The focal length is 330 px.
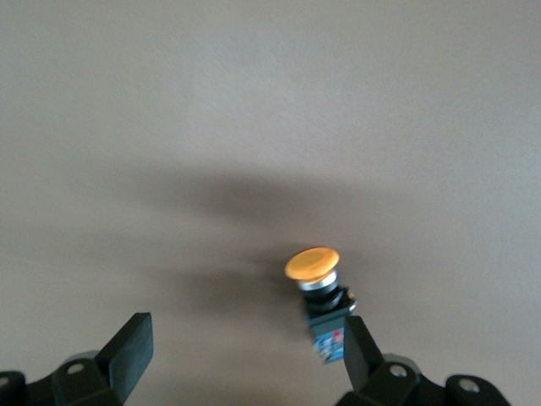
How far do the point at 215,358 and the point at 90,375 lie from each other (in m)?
0.18

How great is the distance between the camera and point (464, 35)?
230 mm

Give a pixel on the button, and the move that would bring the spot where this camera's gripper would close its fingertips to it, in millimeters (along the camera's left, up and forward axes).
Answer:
(321, 293), offset (-46, -3, 69)

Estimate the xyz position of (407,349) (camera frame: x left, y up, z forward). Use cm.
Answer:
(-11.3, -12.2, 27.2)

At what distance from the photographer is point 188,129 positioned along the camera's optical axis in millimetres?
237

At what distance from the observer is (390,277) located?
0.854 feet

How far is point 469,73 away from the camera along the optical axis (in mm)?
234

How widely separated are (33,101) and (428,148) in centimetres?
28.9

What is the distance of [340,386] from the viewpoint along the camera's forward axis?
27.7 cm

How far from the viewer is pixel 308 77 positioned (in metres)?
0.23

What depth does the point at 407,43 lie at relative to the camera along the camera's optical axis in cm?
23.0

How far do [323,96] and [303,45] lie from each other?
0.04 m

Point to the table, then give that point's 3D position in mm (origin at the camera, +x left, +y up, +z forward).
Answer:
[254, 127], at (14, 56, 238)

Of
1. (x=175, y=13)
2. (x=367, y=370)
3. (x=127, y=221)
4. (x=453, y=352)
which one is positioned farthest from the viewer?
(x=453, y=352)

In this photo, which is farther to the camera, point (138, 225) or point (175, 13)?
point (138, 225)

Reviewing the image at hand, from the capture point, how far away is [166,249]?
0.25 meters

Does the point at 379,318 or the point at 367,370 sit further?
the point at 379,318

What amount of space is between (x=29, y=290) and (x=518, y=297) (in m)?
0.39

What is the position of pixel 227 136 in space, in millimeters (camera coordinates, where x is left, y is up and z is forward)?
(33, 49, 239)
